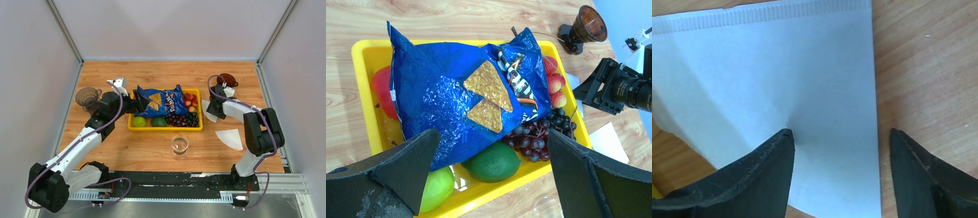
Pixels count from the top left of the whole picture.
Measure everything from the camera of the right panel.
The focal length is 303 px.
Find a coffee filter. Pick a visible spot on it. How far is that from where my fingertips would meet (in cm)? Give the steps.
Where the fingertips would meet: pixel (830, 137), depth: about 14.9 cm
Coffee filter: pixel (780, 75), depth: about 14.1 cm
Ahead = object depth - fingertip depth = 14.1 - 14.9 = -0.8 cm
Right of the fingertips: about -2.3 cm
Down from the fingertips: about -3.0 cm
Straight-line distance = sqrt(ahead^2 + right^2 + down^2) = sqrt((-0.8)^2 + (-2.3)^2 + (-3.0)^2) = 3.9 cm
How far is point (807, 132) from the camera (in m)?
0.149
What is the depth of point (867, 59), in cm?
13.8
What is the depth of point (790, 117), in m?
0.146
